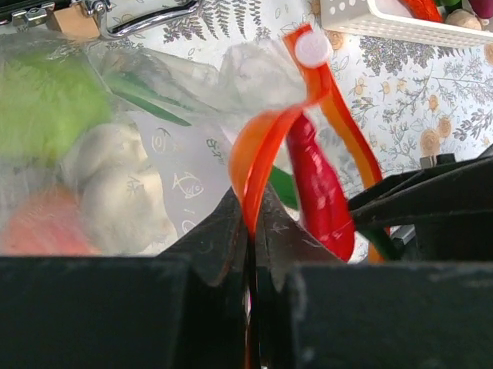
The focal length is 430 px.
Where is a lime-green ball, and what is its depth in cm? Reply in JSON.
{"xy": [42, 103], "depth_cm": 26.7}
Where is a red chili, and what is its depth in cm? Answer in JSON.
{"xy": [325, 213], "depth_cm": 14.2}
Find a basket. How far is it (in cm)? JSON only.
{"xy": [363, 9], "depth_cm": 40.6}
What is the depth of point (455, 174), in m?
0.17
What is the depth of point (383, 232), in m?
0.20
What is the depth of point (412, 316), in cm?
3.1
